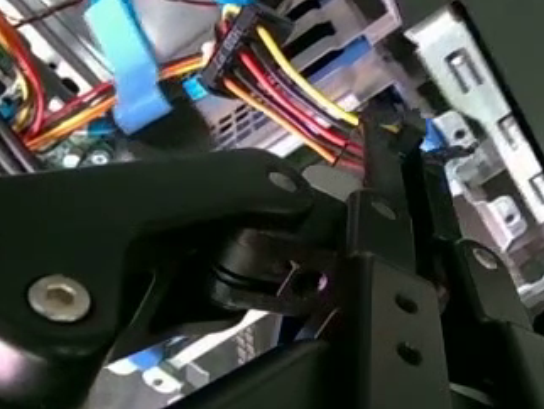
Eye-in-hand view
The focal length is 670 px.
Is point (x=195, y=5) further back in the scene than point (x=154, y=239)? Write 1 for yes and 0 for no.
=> 1
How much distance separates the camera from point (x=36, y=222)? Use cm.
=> 8.1
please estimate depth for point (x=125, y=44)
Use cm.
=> 12.3
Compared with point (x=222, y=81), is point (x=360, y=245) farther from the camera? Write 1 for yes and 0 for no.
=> 0
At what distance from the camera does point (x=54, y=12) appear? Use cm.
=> 30.9
